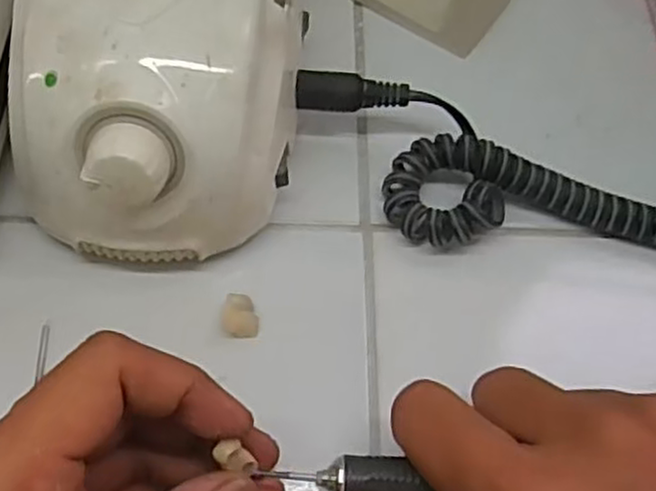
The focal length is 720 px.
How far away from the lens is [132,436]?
22.1 cm

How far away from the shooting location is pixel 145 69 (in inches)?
9.36

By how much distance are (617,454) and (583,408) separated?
0.016m

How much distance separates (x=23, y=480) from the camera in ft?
0.557

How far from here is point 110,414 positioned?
0.624ft

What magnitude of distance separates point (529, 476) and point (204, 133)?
146 mm

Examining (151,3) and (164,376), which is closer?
(164,376)

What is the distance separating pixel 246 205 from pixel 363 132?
82mm

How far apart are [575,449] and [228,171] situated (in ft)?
0.460

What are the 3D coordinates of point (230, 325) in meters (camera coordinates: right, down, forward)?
(-0.038, 0.031, 0.271)

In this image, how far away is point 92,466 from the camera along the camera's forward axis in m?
0.218

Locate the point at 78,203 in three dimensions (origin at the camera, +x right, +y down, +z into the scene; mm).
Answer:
(-91, -15, 253)

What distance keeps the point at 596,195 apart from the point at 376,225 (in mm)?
86

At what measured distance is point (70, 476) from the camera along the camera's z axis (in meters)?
0.182

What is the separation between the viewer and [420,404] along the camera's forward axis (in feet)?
0.735

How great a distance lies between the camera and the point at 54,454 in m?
0.176

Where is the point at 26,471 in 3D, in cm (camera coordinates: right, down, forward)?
(-7.5, 5.6, 17.1)

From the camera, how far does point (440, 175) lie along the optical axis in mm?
323
